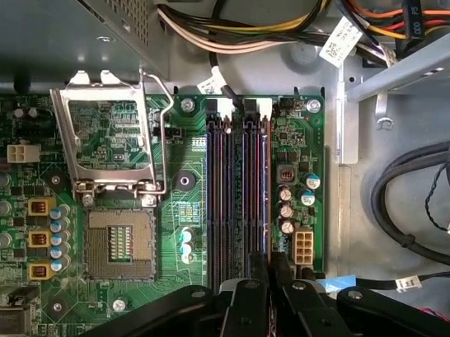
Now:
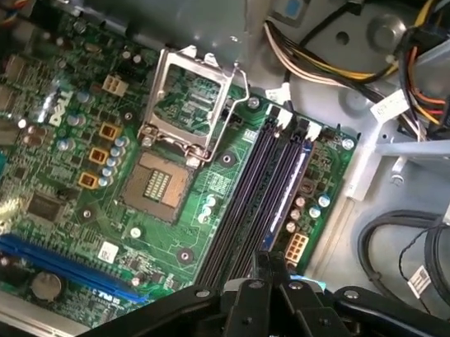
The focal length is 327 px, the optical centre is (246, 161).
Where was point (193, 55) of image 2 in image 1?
[86, 81]
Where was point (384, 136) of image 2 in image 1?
[351, 79]
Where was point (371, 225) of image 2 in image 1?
[379, 184]
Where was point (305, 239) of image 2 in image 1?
[310, 234]
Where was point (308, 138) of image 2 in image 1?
[263, 118]
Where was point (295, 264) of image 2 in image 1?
[310, 265]
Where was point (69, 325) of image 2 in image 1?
out of view
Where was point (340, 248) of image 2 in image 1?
[356, 224]
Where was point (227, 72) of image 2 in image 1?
[138, 83]
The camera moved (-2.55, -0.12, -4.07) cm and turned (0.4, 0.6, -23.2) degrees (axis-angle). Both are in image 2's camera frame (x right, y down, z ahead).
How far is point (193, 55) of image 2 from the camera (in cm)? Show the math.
Same point in image 1: (86, 81)
Lens distortion: small
With the camera's turn undone = (86, 81) rotated by (-0.4, -0.6, 23.2) degrees = (126, 26)
Parallax in x = 126 - 193 = -67 px
Pixels from centre = 126 - 246 = -120 px
Depth = (focal length · move right - pixels from centre · move ahead) / parallax = (327 · (-2.55) - (-120) · (-4.07)) / (-67) = (-833.85 - 488.4) / (-67) = -1322.25 / (-67) = 19.7 cm
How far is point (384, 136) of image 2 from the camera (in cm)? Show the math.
Same point in image 1: (351, 79)
Lens distortion: small
With the camera's turn undone = (351, 79) rotated by (-0.4, -0.6, 23.2) degrees = (370, 129)
Parallax in x = 370 - 384 = -14 px
Pixels from centre = 370 - 246 = 124 px
Depth = (focal length · move right - pixels from centre · move ahead) / parallax = (327 · (-2.55) - 124 · (-4.07)) / (-14) = (-833.85 - (-504.68)) / (-14) = -329.17 / (-14) = 23.5 cm
